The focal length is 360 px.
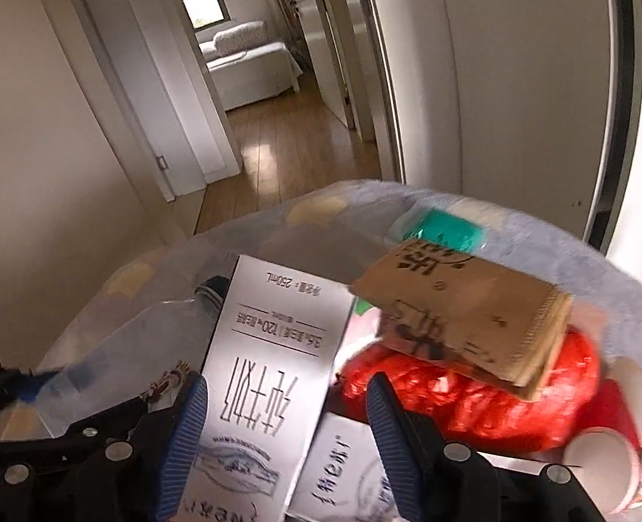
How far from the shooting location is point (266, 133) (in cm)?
265.2

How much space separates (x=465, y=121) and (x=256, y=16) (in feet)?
13.391

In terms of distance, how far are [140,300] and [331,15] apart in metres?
2.021

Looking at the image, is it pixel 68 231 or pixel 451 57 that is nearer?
pixel 68 231

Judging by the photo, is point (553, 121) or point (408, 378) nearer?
point (408, 378)

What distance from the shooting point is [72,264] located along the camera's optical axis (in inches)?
25.25

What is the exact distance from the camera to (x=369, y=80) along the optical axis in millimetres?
994

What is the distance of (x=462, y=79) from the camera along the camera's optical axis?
81.5 centimetres

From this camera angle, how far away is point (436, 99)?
87.5 centimetres

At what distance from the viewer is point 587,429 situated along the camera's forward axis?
132mm

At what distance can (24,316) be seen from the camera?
481mm

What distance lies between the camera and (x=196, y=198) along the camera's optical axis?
6.984 feet

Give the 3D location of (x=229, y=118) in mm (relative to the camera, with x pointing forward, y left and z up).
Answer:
(3186, 835, 1358)

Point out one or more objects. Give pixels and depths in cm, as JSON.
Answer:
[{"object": "milk carton", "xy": [258, 413], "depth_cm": 14.5}]

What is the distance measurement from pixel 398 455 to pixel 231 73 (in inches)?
142.81

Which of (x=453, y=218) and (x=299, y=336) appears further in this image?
(x=453, y=218)

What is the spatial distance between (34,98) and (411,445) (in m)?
0.882

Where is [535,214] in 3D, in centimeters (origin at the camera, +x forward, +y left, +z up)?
(67.1, -45.4, 10.8)
